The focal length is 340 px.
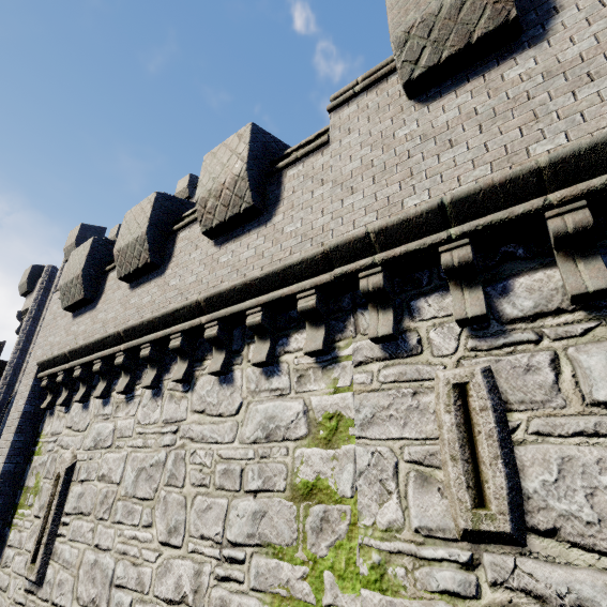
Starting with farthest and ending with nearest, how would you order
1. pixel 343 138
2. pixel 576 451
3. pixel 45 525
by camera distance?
pixel 45 525 > pixel 343 138 > pixel 576 451

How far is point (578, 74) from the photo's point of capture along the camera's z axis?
3492 mm

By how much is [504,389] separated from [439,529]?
146cm

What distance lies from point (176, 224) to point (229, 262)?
9.37ft

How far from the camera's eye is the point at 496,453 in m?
2.95

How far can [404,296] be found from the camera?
427 cm

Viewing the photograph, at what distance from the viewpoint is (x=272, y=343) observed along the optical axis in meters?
5.27

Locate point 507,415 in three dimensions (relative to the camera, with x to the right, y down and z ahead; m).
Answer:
(1.92, 1.06, 3.12)

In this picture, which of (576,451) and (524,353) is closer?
(576,451)

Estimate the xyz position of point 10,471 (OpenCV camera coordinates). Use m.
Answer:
(-7.65, 4.40, 8.90)

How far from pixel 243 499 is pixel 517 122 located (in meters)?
5.61

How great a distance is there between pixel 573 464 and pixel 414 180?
332 centimetres

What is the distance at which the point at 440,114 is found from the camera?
173 inches

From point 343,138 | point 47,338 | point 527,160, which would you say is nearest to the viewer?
point 527,160

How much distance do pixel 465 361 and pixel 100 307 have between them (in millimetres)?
8670

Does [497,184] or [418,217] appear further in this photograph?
[418,217]

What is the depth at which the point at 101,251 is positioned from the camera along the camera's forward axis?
31.8 feet

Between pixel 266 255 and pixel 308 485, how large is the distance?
133 inches

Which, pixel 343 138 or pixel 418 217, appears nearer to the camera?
pixel 418 217

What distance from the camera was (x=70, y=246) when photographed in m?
18.3

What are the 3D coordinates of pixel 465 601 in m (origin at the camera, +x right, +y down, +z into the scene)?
(1.38, 2.54, 2.78)

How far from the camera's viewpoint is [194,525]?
16.1ft

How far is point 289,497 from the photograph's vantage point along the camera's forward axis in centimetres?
418
